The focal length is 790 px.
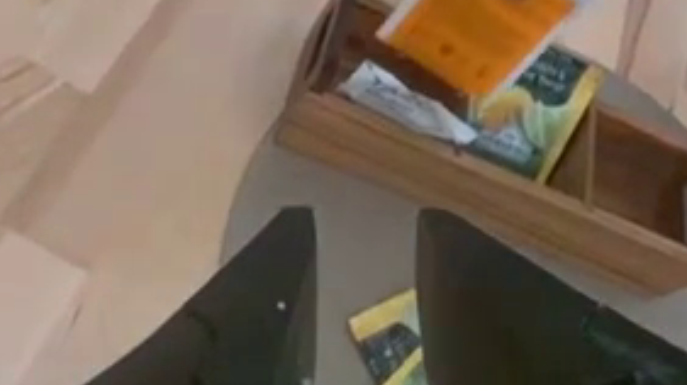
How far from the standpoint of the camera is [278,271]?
0.083 m

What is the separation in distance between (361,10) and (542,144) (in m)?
0.126

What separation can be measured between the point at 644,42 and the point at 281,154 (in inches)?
11.86

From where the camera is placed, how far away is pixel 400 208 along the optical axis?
1.414ft

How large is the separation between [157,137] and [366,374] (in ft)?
0.504

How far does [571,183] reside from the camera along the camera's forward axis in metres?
0.432

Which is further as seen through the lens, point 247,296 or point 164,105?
point 164,105

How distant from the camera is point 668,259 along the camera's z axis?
435mm

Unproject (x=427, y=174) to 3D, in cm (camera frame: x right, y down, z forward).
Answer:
(4.2, -1.0, 41.1)

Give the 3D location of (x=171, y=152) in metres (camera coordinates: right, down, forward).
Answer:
(-0.087, -0.021, 0.393)

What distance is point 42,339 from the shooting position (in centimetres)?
33.7

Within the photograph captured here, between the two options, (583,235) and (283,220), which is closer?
(283,220)

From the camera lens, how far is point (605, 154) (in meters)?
0.484

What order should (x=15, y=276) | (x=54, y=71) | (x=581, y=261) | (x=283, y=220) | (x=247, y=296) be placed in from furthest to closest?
(x=581, y=261), (x=54, y=71), (x=15, y=276), (x=283, y=220), (x=247, y=296)

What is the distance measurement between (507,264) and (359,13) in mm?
343

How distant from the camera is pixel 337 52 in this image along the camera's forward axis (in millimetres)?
385

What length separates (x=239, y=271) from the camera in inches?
3.28

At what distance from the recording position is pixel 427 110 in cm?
37.2

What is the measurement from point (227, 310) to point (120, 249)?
305 mm

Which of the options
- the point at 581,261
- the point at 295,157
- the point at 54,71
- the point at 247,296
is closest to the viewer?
the point at 247,296

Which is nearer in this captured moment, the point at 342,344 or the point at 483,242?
the point at 483,242

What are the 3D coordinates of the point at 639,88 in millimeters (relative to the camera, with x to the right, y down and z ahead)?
(200, -71, 543)

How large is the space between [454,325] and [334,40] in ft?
1.007
